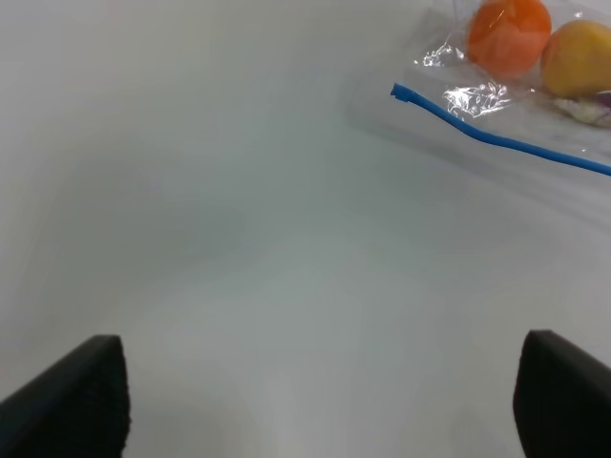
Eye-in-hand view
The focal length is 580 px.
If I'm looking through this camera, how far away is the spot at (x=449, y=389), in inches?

16.1 inches

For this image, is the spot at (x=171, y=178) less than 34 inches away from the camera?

Yes

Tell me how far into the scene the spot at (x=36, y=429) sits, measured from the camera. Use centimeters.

8.5 centimeters

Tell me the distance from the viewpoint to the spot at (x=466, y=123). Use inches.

21.3 inches

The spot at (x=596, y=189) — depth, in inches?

20.7 inches

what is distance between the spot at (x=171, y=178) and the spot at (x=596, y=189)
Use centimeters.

37.4 centimeters

